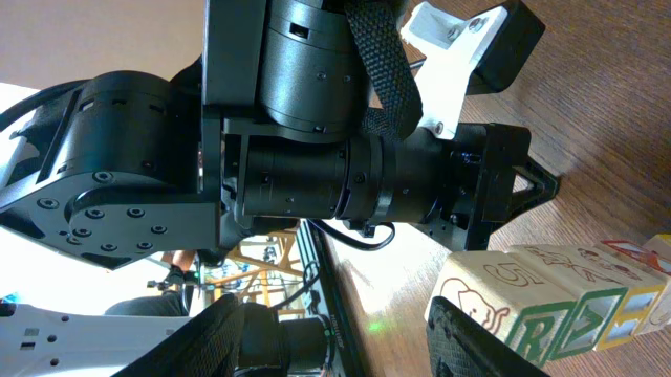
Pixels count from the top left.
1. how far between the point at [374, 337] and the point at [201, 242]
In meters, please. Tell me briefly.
The distance of the point at [374, 337] from the point at [201, 242] is about 0.313 meters.
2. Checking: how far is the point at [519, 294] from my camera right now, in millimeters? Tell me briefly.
Looking through the camera, the point at [519, 294] is about 103 millimeters away.
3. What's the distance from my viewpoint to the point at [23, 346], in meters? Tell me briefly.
The distance between the lens and the point at [23, 346] is 0.263 meters.
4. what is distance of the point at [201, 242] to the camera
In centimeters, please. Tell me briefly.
Looking through the camera, the point at [201, 242] is about 15.2 centimeters away.
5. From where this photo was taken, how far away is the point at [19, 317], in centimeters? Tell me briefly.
The z-distance from the camera to the point at [19, 317] is 26.8 centimeters.
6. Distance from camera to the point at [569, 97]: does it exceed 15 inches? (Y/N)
N
